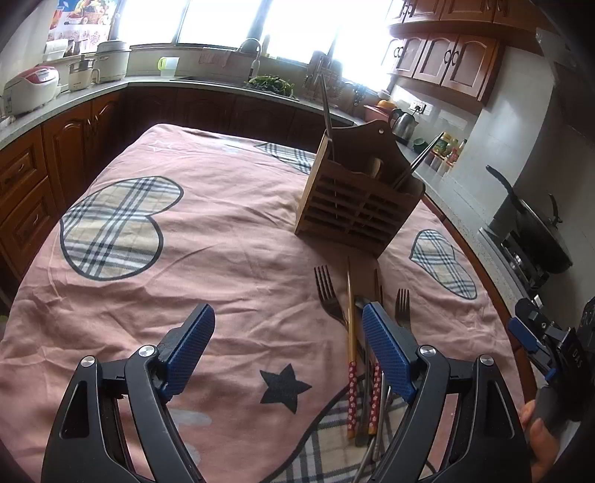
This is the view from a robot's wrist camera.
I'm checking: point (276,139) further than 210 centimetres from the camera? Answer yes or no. No.
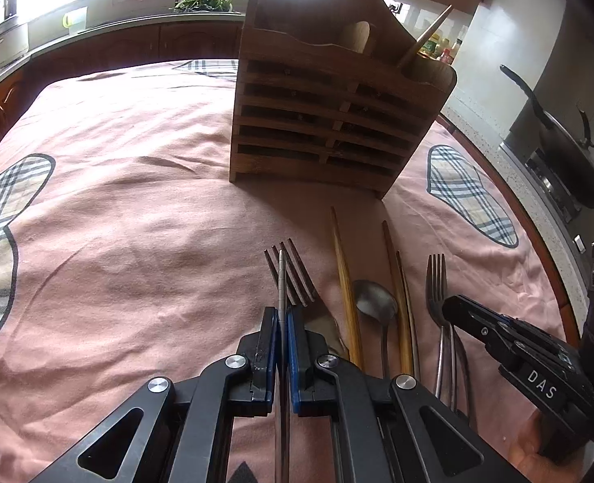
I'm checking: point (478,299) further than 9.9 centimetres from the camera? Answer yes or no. Yes.
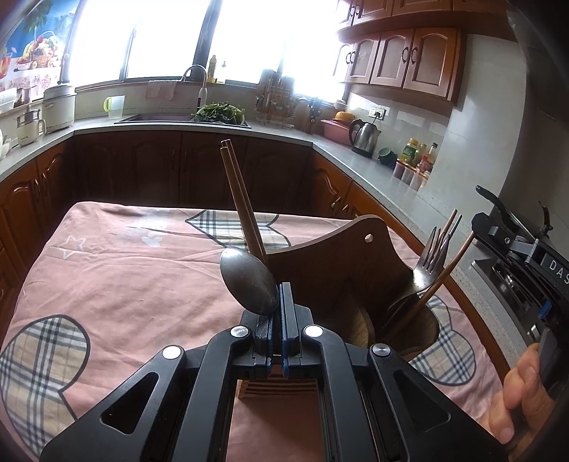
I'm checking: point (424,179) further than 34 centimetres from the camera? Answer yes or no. Yes.
